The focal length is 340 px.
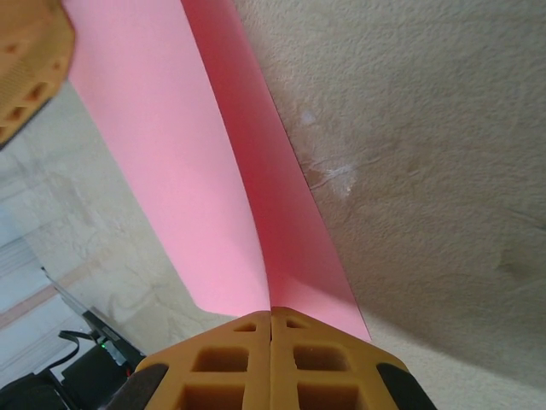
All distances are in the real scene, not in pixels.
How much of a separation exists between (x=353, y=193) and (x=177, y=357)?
0.164ft

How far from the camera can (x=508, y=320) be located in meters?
0.066

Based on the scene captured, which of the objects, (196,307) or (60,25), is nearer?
(60,25)

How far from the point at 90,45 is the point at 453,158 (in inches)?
4.66

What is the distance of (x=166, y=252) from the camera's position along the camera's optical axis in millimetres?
166

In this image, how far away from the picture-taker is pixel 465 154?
0.056m

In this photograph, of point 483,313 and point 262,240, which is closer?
point 483,313

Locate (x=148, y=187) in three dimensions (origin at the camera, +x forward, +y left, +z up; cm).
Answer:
(14.2, 5.2, 0.7)

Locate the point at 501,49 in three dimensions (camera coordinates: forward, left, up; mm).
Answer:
(46, -32, 21)

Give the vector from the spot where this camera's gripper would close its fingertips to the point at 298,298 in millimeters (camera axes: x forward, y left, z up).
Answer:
(16, -8, 3)

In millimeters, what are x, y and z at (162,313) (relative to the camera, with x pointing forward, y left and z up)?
(231, 75, -77)

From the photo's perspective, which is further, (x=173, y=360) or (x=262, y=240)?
(x=262, y=240)

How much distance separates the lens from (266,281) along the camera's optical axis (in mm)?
117

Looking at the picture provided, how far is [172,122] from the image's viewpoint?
105 mm

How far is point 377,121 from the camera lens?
2.48 inches

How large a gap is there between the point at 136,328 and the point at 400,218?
1.046ft

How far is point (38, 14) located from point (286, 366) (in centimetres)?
11.6

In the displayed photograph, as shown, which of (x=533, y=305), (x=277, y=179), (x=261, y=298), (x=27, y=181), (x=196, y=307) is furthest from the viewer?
(x=27, y=181)

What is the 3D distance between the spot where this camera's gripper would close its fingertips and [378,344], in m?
0.031

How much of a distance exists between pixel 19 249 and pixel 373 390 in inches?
28.41

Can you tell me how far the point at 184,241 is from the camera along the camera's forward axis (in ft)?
0.476

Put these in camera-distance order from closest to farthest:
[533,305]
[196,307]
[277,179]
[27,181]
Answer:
[533,305], [277,179], [196,307], [27,181]

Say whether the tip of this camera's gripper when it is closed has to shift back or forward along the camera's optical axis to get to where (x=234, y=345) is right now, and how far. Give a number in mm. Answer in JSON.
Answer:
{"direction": "back", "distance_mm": 22}

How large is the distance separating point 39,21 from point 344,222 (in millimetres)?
104

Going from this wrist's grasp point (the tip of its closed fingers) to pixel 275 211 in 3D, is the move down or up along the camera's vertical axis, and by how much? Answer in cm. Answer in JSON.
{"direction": "up", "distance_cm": 3.2}

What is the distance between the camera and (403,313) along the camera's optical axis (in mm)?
83

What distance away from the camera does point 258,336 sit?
7.4 cm
